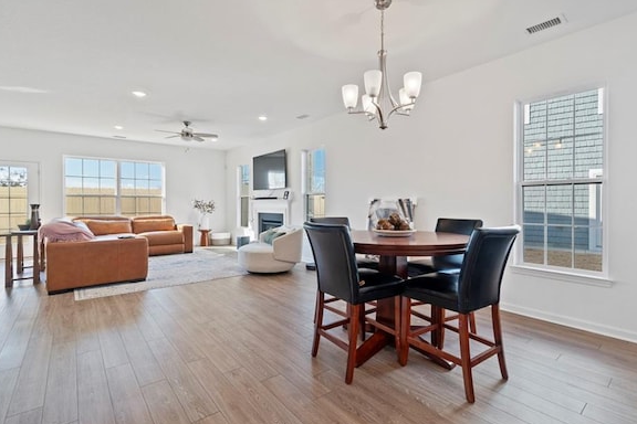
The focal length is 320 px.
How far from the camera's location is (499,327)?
2012 mm

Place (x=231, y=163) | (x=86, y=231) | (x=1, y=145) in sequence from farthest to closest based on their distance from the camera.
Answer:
(x=231, y=163), (x=1, y=145), (x=86, y=231)

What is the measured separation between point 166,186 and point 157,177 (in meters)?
0.30

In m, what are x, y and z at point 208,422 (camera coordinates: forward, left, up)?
(1.65, 0.56, -1.07)

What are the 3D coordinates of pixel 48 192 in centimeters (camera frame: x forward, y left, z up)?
(664, 557, 41)

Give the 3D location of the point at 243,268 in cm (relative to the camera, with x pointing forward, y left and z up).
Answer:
(528, 122, -93)

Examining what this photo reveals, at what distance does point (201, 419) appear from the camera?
66.1 inches

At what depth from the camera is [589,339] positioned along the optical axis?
2.62 m

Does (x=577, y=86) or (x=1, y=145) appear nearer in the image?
(x=577, y=86)

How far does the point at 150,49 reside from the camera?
305cm

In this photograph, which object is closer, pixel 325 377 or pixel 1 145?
pixel 325 377

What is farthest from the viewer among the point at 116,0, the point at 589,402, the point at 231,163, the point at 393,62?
the point at 231,163

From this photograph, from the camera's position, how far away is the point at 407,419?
65.9 inches

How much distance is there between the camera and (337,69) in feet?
11.6

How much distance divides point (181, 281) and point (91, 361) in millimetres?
2301

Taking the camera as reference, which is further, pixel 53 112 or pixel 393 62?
pixel 53 112

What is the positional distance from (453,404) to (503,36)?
298 cm

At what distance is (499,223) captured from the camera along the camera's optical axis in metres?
3.33

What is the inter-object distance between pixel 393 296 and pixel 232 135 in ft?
19.0

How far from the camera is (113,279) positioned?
4306 millimetres

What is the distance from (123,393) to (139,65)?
315cm

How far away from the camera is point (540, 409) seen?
175 cm

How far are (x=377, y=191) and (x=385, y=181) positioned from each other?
20 centimetres
